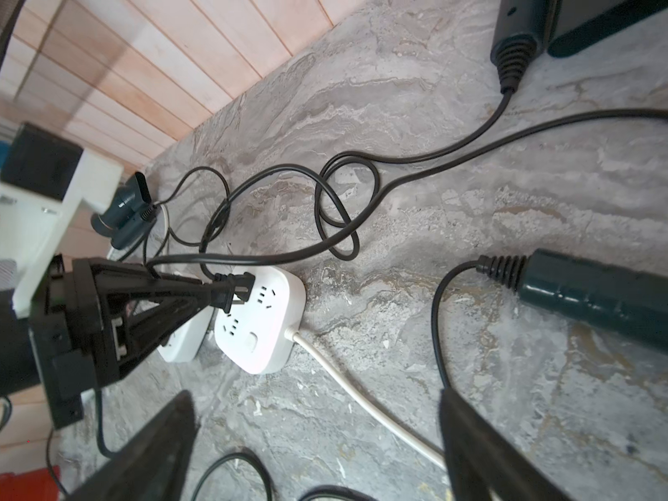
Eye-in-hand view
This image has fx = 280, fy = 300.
1. What translation, sideways and vertical only, points the jaws at the black plug near 517,47?
A) 5.5 in right; 4.6 in up B) 5.5 in left; 4.6 in down C) 5.5 in left; 4.6 in up D) 5.5 in right; 4.6 in down
A)
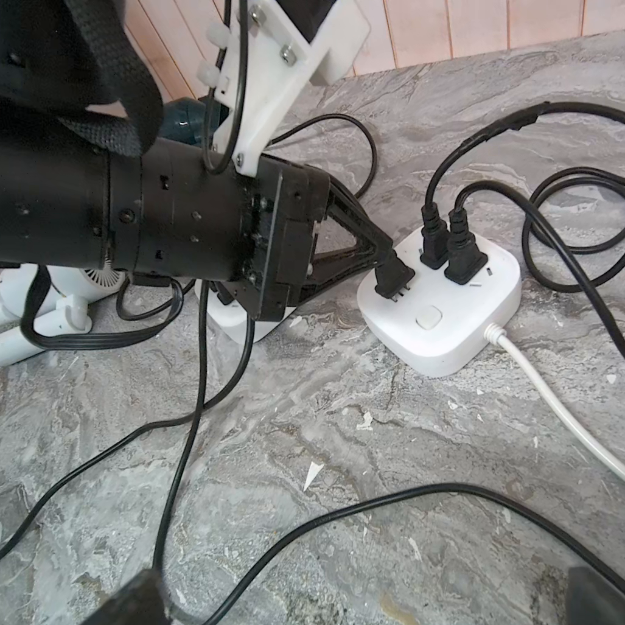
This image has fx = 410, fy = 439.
2. What translation, sideways and vertical only, points the jaws at the black plug near 433,257?
A) 1.8 in right; 0.7 in up B) 1.8 in left; 0.7 in up
A)
